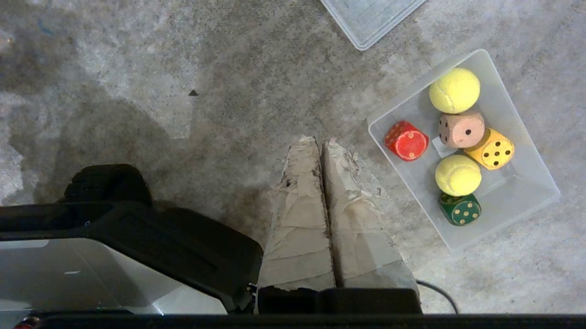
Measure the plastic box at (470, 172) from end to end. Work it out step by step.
Actual span ~ 26.6 cm
Edge pixels: (420, 77), (500, 229)
Apparent span = sqrt((500 - 420)**2 + (229 - 77)**2) = 172 px
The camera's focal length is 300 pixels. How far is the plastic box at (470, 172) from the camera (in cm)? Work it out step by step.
Depth = focal length * actual span / apparent span = 300 * 26.6 / 172 = 46.4 cm
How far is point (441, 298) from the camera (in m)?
0.605
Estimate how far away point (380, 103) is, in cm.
46.8
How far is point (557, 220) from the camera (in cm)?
53.4
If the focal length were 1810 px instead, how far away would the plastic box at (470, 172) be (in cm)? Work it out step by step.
Depth = focal length * actual span / apparent span = 1810 * 26.6 / 172 = 279.9 cm
